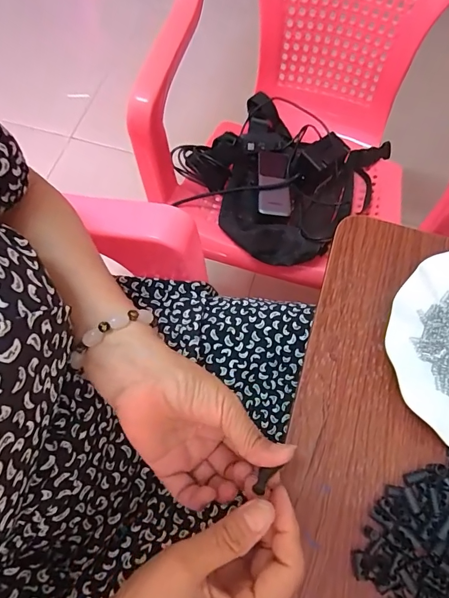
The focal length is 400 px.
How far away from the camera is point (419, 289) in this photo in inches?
13.68

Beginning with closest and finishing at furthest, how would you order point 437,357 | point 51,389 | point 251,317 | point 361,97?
point 51,389 → point 437,357 → point 251,317 → point 361,97

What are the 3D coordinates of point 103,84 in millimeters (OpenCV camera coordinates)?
(-513, -929, 1836)

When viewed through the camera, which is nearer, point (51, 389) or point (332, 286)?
point (51, 389)

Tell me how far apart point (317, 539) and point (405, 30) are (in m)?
0.702

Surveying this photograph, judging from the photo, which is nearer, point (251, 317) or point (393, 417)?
point (393, 417)

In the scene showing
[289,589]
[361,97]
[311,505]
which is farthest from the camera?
[361,97]

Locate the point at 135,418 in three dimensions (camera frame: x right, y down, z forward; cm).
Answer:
(-5.7, 8.0, 26.2)

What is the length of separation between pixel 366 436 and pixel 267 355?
17.0 centimetres

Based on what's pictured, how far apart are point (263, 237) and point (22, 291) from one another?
438 millimetres

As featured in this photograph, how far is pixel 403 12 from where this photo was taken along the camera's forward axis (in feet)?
1.960

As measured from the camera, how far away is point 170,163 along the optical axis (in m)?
0.649

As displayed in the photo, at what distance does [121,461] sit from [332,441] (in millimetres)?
200

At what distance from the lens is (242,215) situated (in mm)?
639

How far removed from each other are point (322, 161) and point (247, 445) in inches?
20.58

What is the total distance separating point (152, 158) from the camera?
607mm

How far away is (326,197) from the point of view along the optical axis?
684mm

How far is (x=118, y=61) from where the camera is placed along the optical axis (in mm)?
1800

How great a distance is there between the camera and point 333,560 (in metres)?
0.282

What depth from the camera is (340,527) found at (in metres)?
0.292

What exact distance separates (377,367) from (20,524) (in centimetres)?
31.6

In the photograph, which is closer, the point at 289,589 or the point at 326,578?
the point at 289,589

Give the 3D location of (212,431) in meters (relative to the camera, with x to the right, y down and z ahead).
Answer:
(-0.007, 0.102, 0.298)
